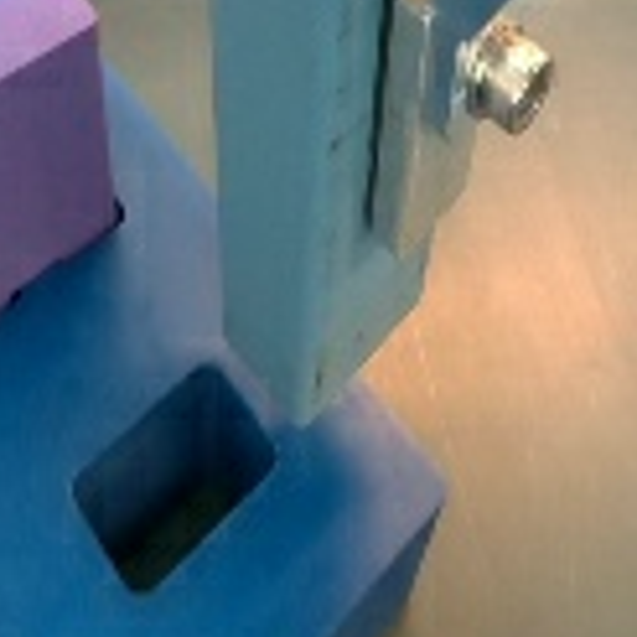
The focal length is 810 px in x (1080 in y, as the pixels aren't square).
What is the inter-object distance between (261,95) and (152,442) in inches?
3.52

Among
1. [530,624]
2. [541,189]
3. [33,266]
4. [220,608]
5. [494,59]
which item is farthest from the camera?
[541,189]

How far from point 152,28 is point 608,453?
21.4 centimetres

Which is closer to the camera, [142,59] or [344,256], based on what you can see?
[344,256]

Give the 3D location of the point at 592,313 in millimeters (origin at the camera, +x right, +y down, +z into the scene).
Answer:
(96, -1, 286)

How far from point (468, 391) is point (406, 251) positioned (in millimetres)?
125

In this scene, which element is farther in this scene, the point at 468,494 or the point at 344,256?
the point at 468,494

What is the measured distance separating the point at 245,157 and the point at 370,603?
0.282 ft

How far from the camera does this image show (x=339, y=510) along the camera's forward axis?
18.8cm

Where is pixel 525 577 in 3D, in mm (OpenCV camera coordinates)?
(60, 57, 238)

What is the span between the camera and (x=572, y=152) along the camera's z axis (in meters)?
0.32

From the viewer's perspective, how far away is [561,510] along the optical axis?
0.820ft

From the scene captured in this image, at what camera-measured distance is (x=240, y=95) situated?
0.14m

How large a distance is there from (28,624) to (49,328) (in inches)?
2.25

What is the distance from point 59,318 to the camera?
20.3 centimetres

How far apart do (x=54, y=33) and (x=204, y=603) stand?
99mm

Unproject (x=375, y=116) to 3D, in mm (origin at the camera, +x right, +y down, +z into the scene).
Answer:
(10, -26, 137)

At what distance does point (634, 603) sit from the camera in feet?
0.78

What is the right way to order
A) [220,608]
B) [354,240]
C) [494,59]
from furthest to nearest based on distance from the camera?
[220,608]
[354,240]
[494,59]

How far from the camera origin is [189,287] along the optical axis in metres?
0.21

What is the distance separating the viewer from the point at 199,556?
0.586 ft

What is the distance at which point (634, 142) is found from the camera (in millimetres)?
329

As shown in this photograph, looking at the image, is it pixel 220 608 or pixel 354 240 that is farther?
pixel 220 608
